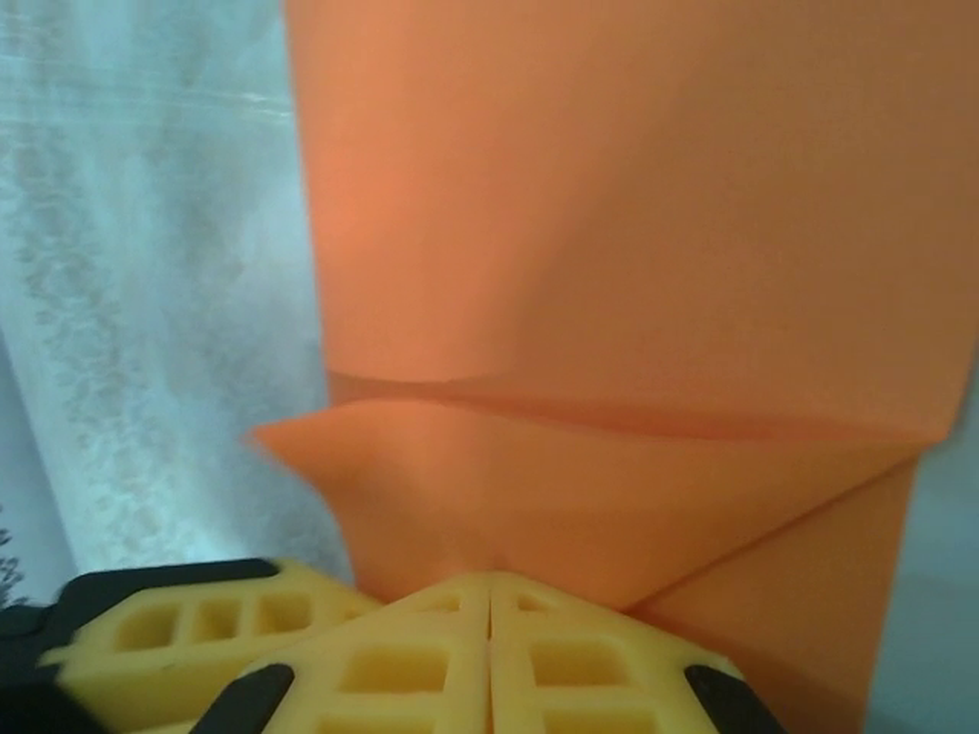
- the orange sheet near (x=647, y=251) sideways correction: Right: 1.7 cm.
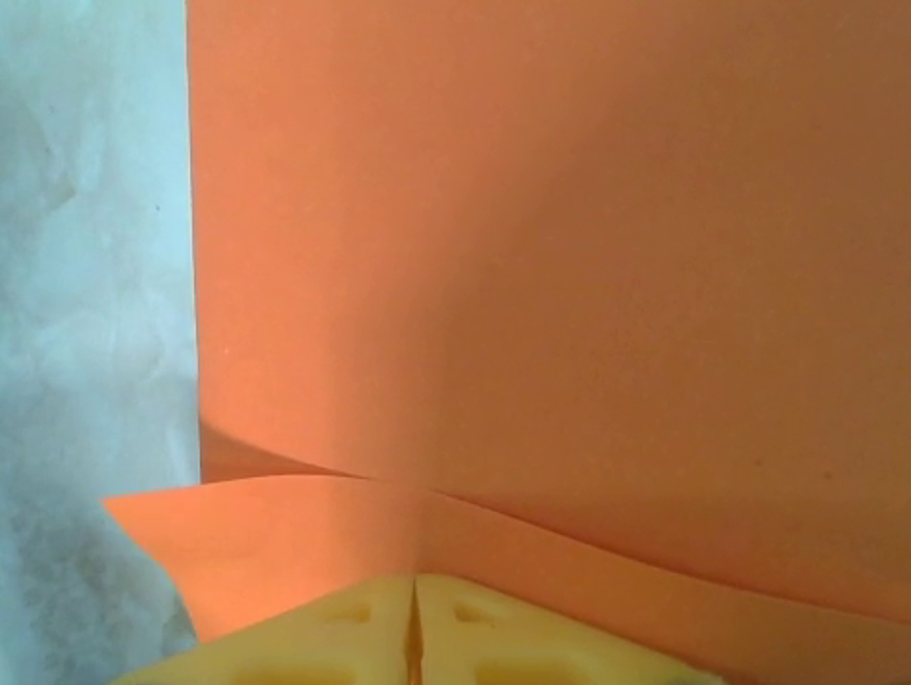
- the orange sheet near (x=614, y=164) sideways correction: Right: 1.7 cm.
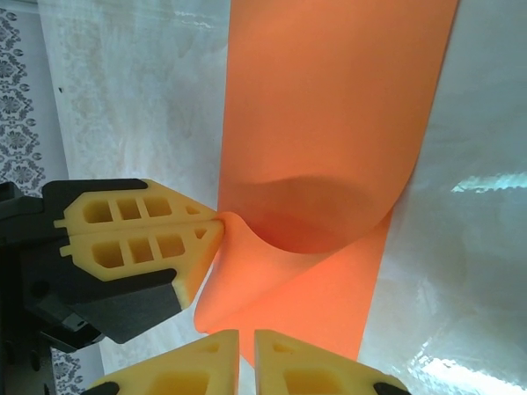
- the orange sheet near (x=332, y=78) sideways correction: Right: 2.8 cm.
